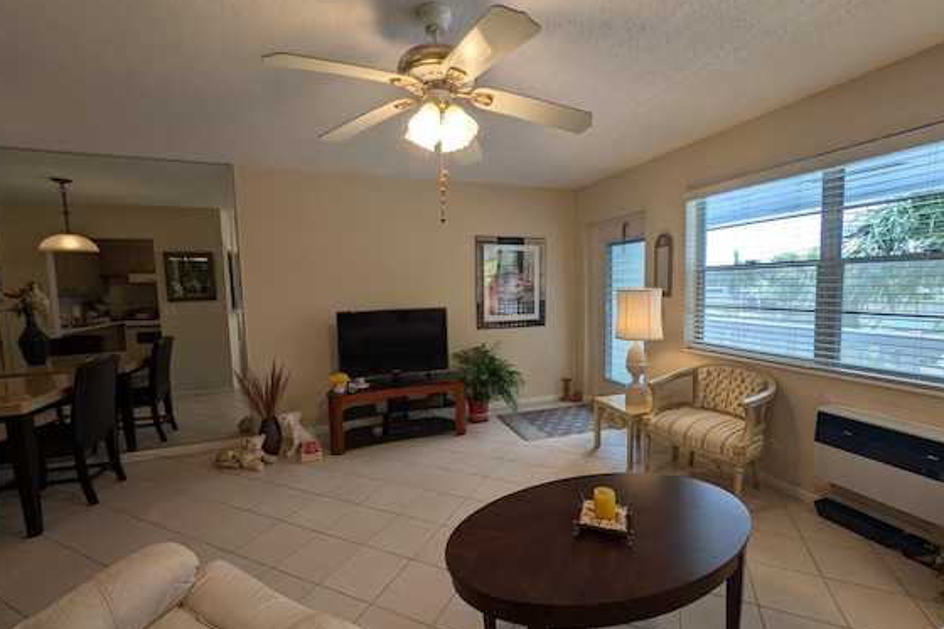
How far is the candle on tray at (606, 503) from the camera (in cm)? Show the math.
Endpoints: (604, 486), (604, 519)
Physical size ~ 12.1 cm
Size in the image = 519 - 486 = 33 px
Focal length ~ 430 px
Depth = focal length * physical size / size in the image = 430 * 12.1 / 33 = 157.7 cm
